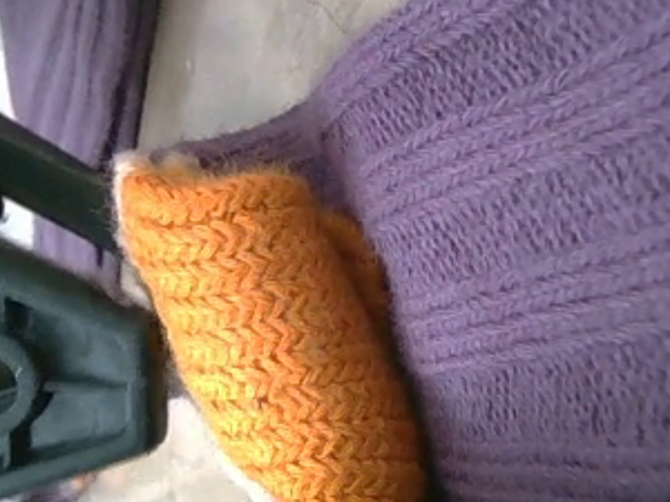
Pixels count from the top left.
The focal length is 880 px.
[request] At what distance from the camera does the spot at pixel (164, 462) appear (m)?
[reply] about 0.23 m
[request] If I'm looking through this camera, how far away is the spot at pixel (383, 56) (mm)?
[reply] about 96 mm
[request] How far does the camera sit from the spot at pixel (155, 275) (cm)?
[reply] about 9 cm
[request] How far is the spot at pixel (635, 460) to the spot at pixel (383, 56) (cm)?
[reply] about 5 cm
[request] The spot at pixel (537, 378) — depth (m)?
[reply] about 0.08 m
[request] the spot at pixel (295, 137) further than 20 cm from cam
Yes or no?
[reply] no
